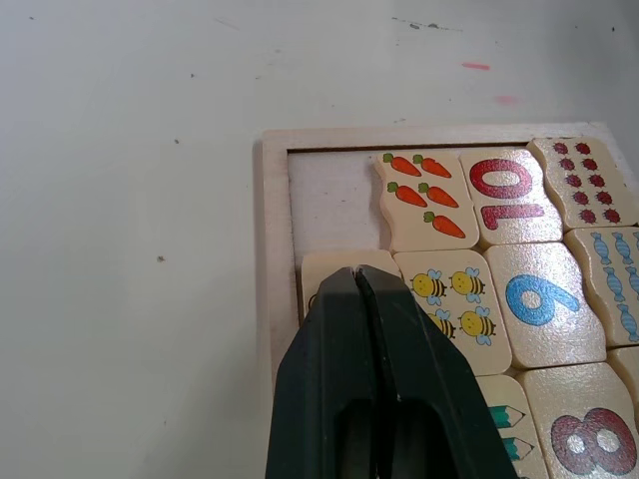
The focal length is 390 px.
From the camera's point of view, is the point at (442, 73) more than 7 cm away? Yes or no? yes
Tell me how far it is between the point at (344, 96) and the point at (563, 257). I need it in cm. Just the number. 9.1
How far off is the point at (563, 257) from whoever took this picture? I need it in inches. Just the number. 4.6
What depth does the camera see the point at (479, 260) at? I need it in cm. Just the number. 11.3
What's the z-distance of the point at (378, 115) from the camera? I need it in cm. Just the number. 14.2
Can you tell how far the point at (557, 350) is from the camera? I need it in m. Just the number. 0.103
